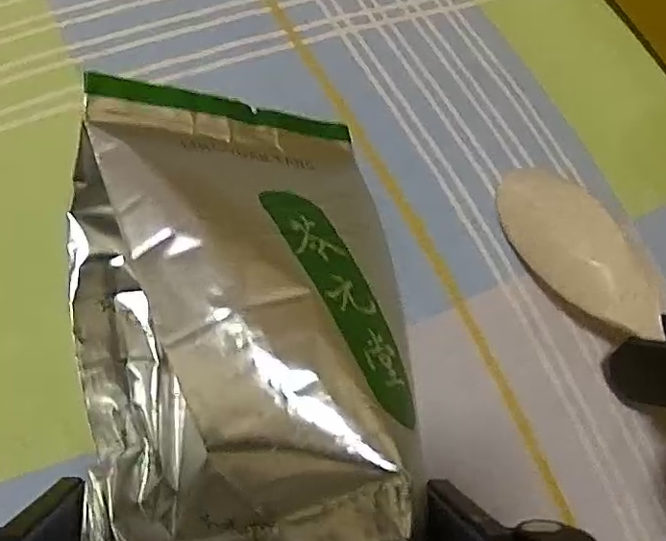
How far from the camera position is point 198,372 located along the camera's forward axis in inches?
4.80

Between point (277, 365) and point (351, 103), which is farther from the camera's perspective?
point (351, 103)

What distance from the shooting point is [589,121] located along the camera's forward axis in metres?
0.242

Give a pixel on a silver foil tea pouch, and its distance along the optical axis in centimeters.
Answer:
(243,359), 12.3 centimeters

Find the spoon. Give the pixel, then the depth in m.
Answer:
(579, 255), 0.202 m

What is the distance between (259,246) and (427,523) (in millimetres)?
60

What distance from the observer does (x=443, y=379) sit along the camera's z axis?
0.621ft

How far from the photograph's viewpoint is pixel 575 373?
0.199 m

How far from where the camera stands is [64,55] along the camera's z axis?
0.677 feet

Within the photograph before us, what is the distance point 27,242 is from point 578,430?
161 mm

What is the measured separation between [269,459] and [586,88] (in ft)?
0.640

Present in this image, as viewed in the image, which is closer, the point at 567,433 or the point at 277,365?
the point at 277,365

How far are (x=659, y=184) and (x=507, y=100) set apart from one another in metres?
0.063

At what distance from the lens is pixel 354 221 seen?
5.94 inches

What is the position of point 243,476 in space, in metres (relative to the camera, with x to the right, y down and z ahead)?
(-0.015, 0.034, 0.116)

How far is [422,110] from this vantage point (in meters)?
0.226

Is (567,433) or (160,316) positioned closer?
(160,316)

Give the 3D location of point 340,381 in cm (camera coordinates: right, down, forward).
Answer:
(0.1, 1.9, 12.3)

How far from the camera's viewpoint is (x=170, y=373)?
0.123 m
